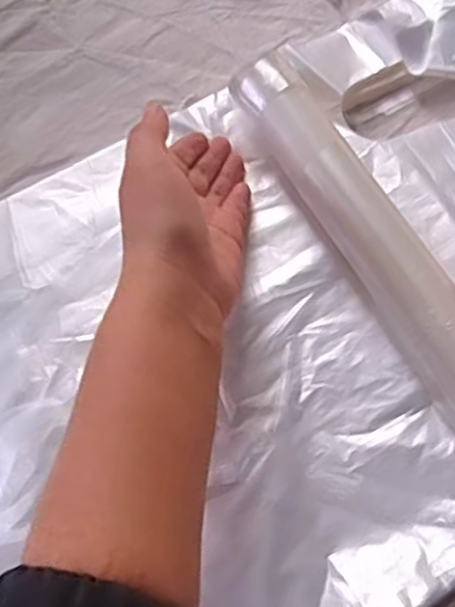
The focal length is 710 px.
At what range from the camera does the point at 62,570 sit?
251mm

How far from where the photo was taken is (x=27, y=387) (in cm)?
39.4

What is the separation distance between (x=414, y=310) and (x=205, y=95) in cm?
20.6

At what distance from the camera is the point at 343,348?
1.293 ft

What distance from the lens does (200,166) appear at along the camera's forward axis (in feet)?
1.34

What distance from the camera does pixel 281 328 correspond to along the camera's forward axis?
400 millimetres

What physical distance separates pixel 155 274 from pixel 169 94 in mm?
204

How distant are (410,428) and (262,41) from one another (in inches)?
10.81

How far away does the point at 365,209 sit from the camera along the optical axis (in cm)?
38.5

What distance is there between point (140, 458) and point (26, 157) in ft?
0.84

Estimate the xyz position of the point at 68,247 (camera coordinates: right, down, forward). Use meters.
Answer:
(-0.091, -0.033, 0.422)

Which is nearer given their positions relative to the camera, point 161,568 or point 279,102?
point 161,568

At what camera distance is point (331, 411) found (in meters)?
0.38

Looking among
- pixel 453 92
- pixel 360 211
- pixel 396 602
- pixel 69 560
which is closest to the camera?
pixel 69 560

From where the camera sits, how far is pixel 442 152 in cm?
42.5

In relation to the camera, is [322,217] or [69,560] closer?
[69,560]

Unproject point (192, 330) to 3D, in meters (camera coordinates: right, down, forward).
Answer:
(-0.014, 0.011, 0.308)

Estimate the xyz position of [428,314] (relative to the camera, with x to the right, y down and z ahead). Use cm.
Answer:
(10.5, 0.5, 36.4)

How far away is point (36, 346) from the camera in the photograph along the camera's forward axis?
0.40m

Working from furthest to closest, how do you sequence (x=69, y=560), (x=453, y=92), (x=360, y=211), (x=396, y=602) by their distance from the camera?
1. (x=453, y=92)
2. (x=360, y=211)
3. (x=396, y=602)
4. (x=69, y=560)

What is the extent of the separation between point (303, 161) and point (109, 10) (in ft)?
0.66

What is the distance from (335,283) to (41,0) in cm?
29.5

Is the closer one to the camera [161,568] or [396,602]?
[161,568]
